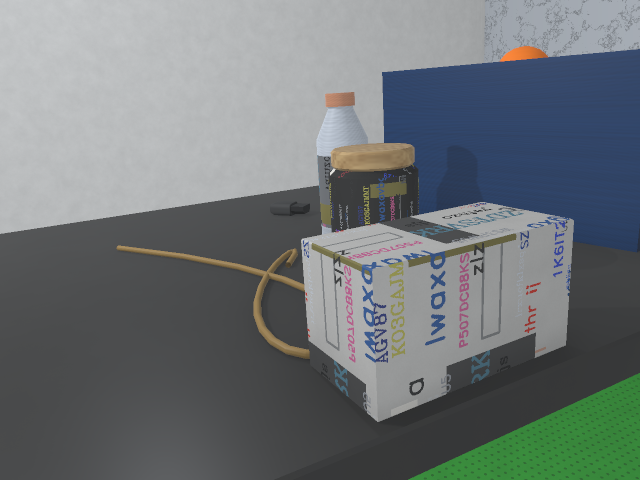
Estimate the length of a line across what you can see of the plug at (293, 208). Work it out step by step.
True size ≈ 5.1 cm
Edge pixels: (270, 208), (309, 208)
Apparent size = 309 - 270 = 39 px
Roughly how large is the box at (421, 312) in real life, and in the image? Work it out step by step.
True size ≈ 15.0 cm
Edge pixels: (308, 336), (569, 283)
Apparent size = √((569 - 308)² + (336 - 283)²) = 266 px
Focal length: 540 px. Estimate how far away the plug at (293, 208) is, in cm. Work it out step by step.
Depth = focal length · true size / apparent size = 540 · 5.1 / 39 = 70.6 cm
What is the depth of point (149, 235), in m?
0.646
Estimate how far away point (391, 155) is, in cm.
42.0
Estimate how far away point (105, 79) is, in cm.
266.2
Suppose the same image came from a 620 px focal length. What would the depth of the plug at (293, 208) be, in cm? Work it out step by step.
Depth = focal length · true size / apparent size = 620 · 5.1 / 39 = 81.1 cm
